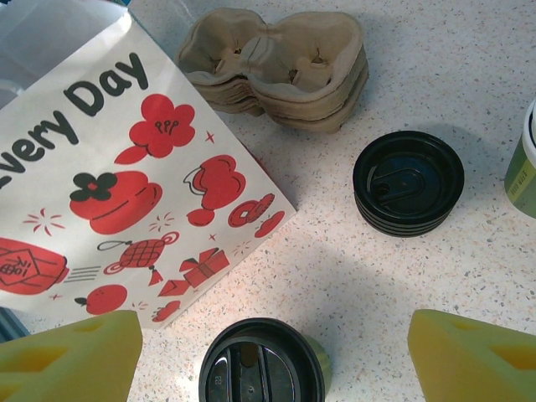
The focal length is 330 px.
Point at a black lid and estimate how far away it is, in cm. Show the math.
Location: (260, 360)
Edges: (203, 360), (317, 360)
Size in pixels = 317 - 203 = 114 px
Physical size ≈ 8.0 cm
Distance = focal length * physical size / size in pixels = 330 * 8.0 / 114 = 23.2 cm
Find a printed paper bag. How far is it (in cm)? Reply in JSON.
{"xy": [135, 200], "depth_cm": 22.4}
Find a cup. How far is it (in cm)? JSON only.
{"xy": [520, 183], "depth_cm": 24.8}
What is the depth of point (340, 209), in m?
0.352
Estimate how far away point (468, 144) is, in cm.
32.7
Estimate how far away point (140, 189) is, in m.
0.218
